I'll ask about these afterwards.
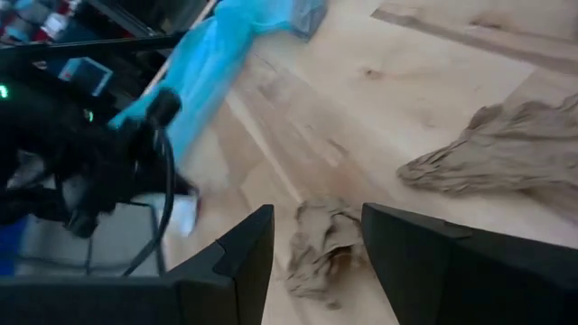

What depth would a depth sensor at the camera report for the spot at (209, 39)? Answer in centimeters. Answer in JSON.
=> {"value_cm": 47.9}
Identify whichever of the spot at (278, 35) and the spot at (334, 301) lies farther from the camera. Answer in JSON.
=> {"value": "spot at (278, 35)"}
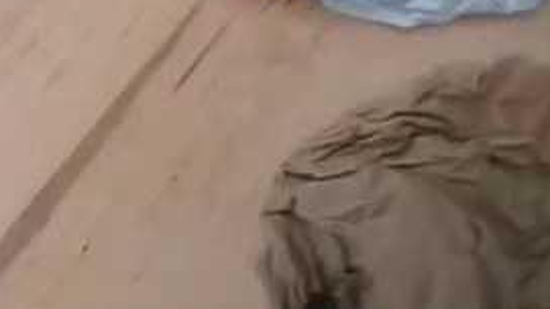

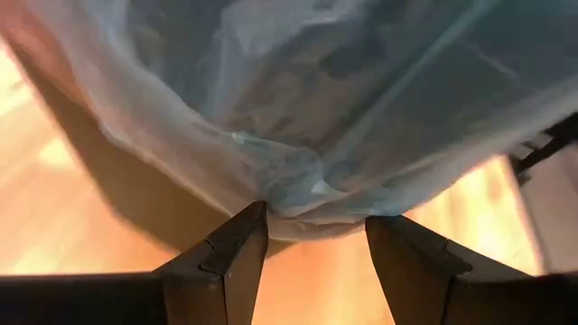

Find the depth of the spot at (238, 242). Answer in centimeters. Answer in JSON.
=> {"value_cm": 7.2}
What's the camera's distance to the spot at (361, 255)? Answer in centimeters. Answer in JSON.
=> {"value_cm": 27.7}
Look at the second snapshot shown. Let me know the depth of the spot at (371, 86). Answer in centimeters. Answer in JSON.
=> {"value_cm": 10.5}
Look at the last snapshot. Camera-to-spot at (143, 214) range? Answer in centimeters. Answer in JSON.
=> {"value_cm": 22.5}
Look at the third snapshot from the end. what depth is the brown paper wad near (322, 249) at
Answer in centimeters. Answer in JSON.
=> {"value_cm": 19.2}
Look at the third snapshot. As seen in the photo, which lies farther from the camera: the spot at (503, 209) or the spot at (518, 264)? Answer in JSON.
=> {"value": "spot at (503, 209)"}
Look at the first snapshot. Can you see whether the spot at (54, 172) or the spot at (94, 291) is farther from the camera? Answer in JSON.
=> {"value": "spot at (54, 172)"}
